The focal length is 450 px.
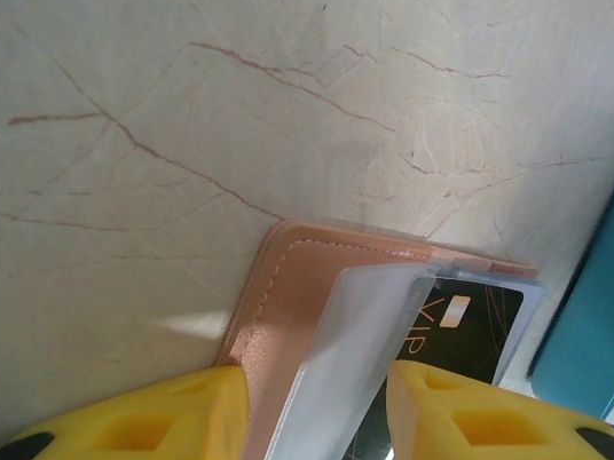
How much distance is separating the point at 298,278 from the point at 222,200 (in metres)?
0.026

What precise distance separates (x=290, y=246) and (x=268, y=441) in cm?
5.2

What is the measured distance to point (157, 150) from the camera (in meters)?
0.063

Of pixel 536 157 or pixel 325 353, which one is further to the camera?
pixel 536 157

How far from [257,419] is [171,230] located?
0.054 metres

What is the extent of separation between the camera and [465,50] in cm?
9.9

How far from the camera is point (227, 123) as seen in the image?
6.8 cm

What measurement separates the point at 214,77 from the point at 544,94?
11.2 cm

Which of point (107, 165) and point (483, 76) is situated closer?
point (107, 165)

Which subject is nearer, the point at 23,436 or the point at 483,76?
the point at 23,436

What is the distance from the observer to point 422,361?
139 mm

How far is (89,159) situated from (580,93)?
0.519 ft

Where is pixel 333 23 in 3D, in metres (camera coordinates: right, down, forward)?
(0.004, -0.034, 0.072)

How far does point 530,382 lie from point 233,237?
302 mm

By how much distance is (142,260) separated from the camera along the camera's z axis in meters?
0.069

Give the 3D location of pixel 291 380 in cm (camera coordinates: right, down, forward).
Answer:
(-0.4, 3.4, 10.4)

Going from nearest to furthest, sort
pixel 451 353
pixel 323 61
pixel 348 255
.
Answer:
pixel 323 61 → pixel 348 255 → pixel 451 353

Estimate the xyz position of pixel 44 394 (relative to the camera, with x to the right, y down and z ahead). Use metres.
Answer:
(-0.040, 0.025, 0.068)

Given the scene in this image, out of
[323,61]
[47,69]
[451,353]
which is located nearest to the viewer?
[47,69]

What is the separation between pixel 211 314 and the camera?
0.084m

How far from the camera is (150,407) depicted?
72 millimetres

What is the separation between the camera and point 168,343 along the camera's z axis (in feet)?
0.263

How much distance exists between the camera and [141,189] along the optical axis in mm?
64
